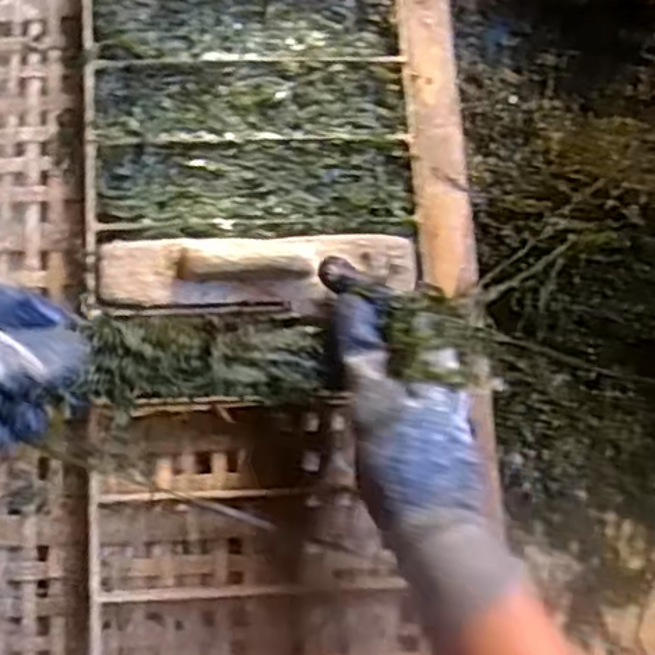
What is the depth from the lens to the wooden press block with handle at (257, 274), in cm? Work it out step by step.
Edges: (97, 274), (417, 274)
Real span parallel to the image plane ≈ 20.9 cm
Span in the image = 417 - 97 = 320 px
Focal length ≈ 850 px
Depth = focal length × real span / span in the image = 850 × 20.9 / 320 = 55.5 cm
